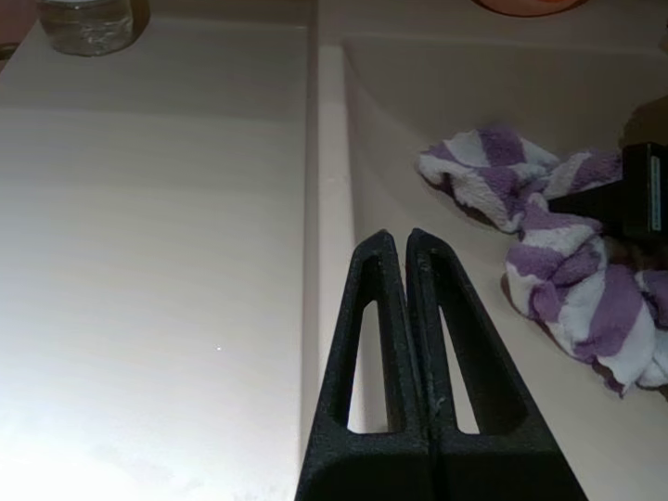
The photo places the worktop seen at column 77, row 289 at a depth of 32cm.
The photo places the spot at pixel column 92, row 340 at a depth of 30cm.
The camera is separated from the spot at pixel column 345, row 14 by 43cm.
